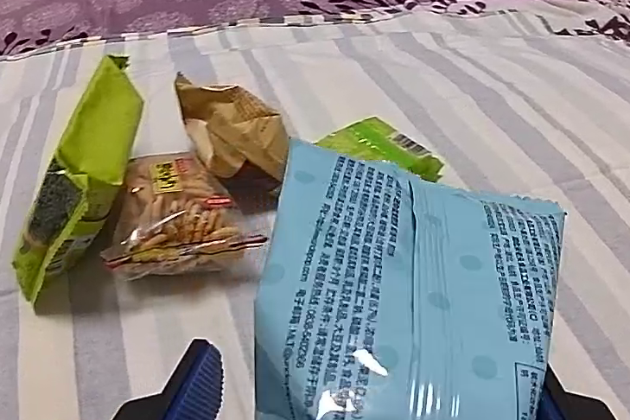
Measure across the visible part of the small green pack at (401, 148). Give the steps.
True size ≈ 6.9 cm
Opposite edges: (339, 129), (443, 162)
Apparent size = sqrt((443 - 339)^2 + (162 - 129)^2) = 109 px
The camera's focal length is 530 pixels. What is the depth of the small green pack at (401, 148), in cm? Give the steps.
Distance from the camera = focal length * true size / apparent size = 530 * 6.9 / 109 = 33.6 cm
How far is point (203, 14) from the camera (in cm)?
70.5
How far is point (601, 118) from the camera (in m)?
0.428
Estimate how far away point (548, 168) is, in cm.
36.4
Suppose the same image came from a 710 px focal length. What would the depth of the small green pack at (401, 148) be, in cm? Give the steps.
Distance from the camera = focal length * true size / apparent size = 710 * 6.9 / 109 = 44.9 cm
